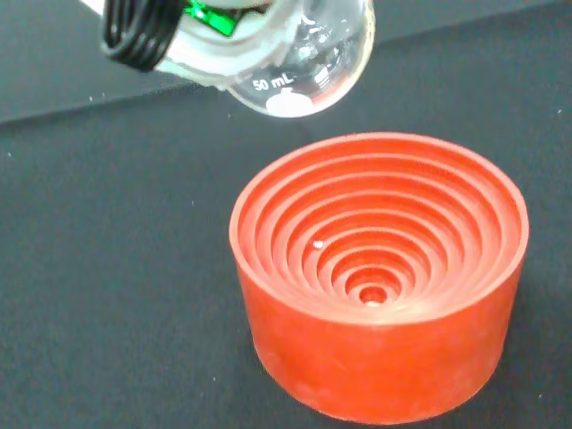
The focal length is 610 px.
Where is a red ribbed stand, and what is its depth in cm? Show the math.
Pixel: (380, 243)
Edge pixels: (335, 416), (402, 133)
Size in the image = sqrt((402 - 335)^2 + (416 - 133)^2) = 291 px
Actual size: about 10.4 cm
Distance from the camera = focal length * actual size / size in the image = 610 * 10.4 / 291 = 21.8 cm
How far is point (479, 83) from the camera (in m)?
0.343
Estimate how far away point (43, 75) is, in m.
0.426
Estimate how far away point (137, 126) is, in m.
0.359
